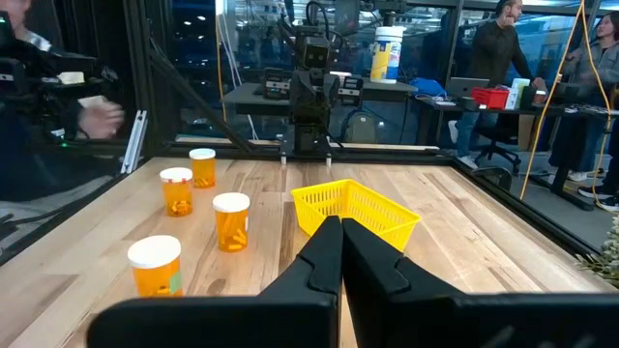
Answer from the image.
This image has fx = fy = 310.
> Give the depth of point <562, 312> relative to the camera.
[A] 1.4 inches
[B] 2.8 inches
A
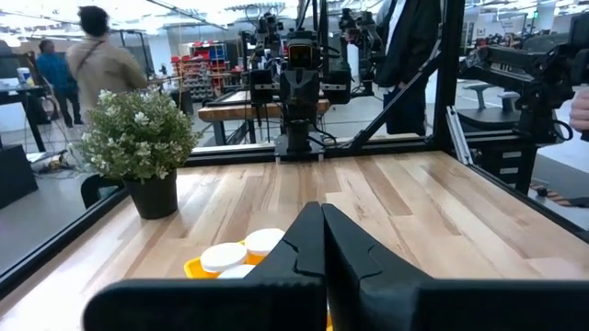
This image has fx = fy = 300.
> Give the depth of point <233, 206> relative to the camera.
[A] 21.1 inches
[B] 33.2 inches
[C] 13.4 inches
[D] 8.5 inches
A
